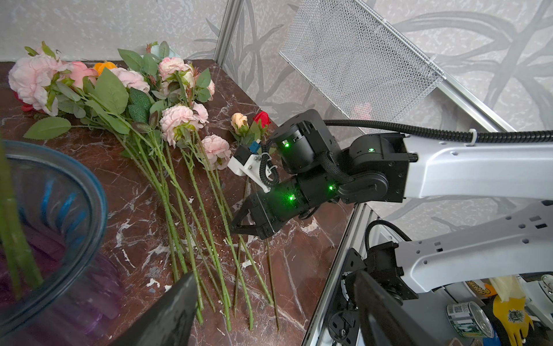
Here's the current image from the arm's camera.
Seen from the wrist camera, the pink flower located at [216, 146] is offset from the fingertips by 123 mm left.
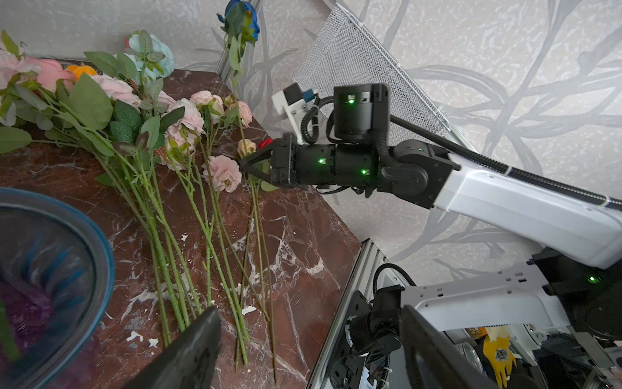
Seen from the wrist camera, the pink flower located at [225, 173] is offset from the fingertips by 168 mm left.
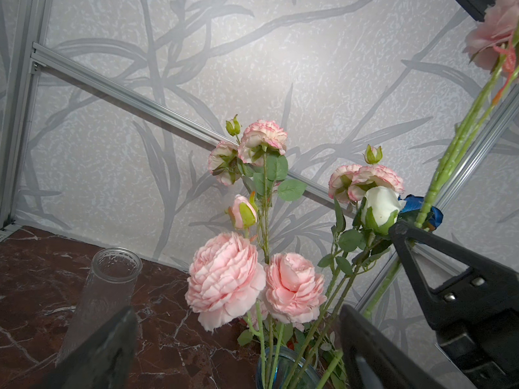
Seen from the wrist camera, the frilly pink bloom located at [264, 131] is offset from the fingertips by 44 mm right.
